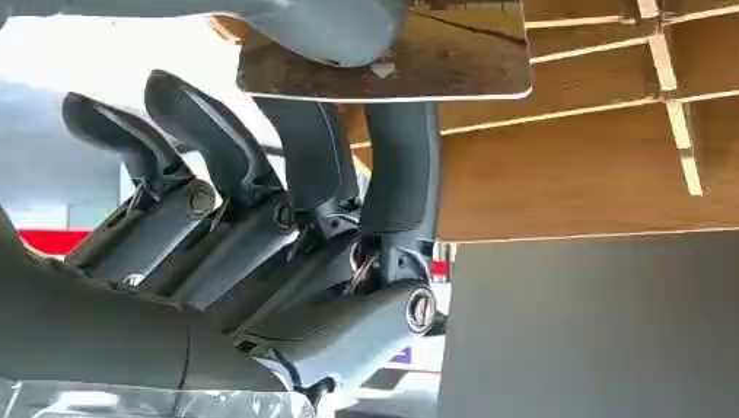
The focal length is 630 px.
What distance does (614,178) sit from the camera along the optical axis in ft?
0.721

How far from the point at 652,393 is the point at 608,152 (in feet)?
0.406

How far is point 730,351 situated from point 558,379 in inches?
3.04

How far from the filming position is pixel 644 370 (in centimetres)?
28.6

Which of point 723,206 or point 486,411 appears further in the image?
point 486,411

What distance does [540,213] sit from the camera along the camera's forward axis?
23.2cm

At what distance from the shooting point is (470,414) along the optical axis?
13.00 inches

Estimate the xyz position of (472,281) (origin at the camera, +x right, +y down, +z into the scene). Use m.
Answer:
(0.058, 0.040, 0.353)

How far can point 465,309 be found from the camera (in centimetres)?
35.0

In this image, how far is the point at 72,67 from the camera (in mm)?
486

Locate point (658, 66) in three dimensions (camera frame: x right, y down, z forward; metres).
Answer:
(0.071, -0.035, 0.151)

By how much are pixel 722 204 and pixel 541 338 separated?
141mm

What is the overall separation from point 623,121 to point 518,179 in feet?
0.142

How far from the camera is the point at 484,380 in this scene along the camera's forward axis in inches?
13.02

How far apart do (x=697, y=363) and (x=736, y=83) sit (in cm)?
16.4

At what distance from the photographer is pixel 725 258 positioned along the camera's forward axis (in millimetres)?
281

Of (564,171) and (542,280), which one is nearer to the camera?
(564,171)

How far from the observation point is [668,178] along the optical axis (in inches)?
8.24

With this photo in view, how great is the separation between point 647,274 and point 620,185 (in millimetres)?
100

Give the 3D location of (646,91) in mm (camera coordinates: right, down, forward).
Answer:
(76, -32, 168)
